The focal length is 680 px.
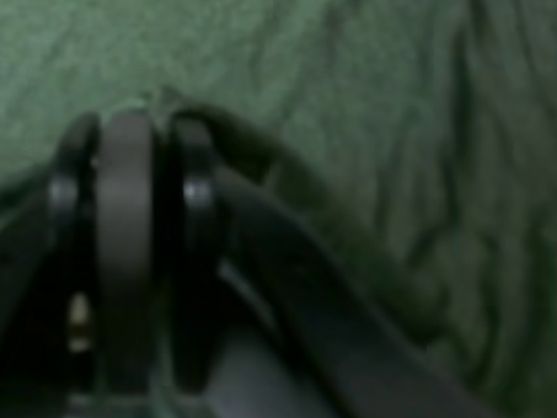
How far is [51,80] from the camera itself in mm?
288

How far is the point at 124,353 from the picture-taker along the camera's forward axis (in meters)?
0.094

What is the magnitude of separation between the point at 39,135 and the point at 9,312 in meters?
0.220

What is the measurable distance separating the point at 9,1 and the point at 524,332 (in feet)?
0.888

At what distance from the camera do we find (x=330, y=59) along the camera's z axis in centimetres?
26.3

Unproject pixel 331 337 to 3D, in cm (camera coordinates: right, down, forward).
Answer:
(0.5, 1.3, 7.2)

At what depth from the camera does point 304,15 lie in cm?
27.3

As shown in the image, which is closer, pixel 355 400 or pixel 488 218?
pixel 355 400

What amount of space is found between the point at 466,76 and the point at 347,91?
0.042m

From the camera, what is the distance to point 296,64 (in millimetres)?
265

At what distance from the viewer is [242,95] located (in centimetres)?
26.3

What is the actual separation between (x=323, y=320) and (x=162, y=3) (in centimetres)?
24.9

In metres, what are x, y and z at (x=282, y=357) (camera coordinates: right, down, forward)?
(0.000, 0.016, 0.073)

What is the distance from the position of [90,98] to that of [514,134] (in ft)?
0.541

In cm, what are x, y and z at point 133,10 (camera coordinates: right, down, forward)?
(-6.6, -8.9, 29.6)

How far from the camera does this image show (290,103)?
0.844 feet

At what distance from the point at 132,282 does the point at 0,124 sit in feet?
0.730

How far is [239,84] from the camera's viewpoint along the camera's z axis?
0.871 feet

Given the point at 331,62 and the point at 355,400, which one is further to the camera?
the point at 331,62

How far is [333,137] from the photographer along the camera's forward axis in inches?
9.76
